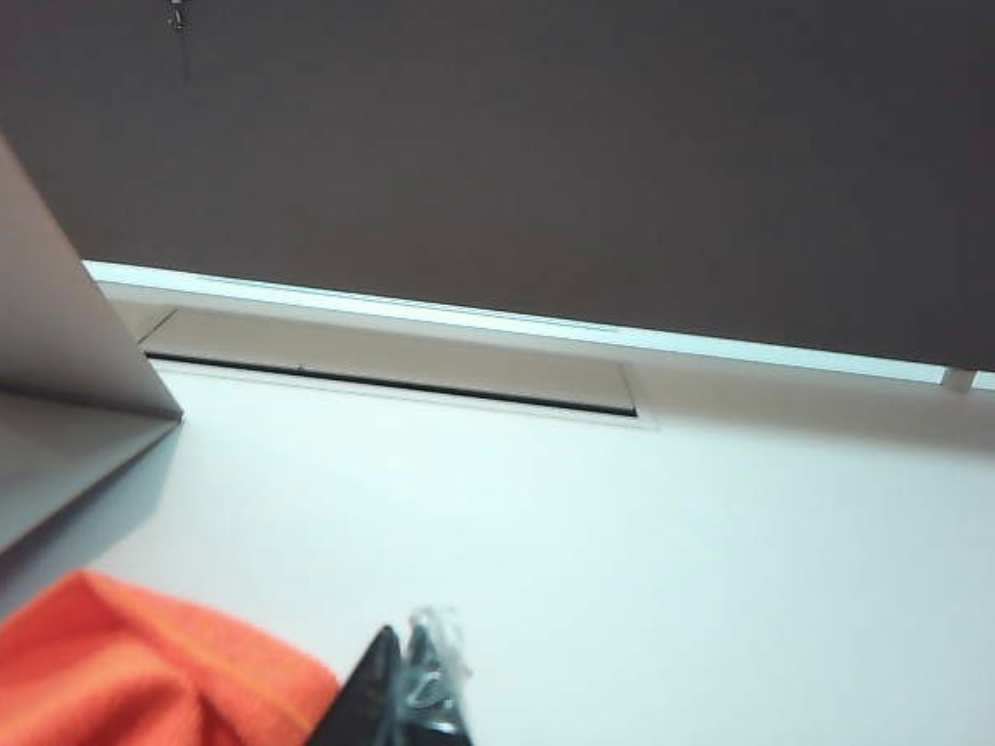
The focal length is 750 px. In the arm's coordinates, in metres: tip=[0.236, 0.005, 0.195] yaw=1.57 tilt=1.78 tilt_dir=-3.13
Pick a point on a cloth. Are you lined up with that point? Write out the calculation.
Cloth: at (124, 666)
Spot straight below the gripper: below the picture
Offset right in the picture ~ -0.088 m
Offset up in the picture ~ 0.105 m
Picture right, in the arm's axes = (cos(yaw), sin(yaw)) = (cos(1.57), sin(1.57)) = (0.001, 1.000)
Picture up, in the arm's axes = (-sin(yaw), cos(yaw)) = (-1.000, 0.001)
Move = offset right * picture right + offset up * picture up = -0.088 * (0.001, 1.000) + 0.105 * (-1.000, 0.001) = (-0.105, -0.088) m
Goal = tip + move = (0.236, 0.005) + (-0.105, -0.088) = (0.131, -0.083) m
Length of the move = sqrt((-0.105)**2 + (-0.088)**2) = 0.137 m
Lined up (within 0.02 m)? 0.137 >= 0.02, so no
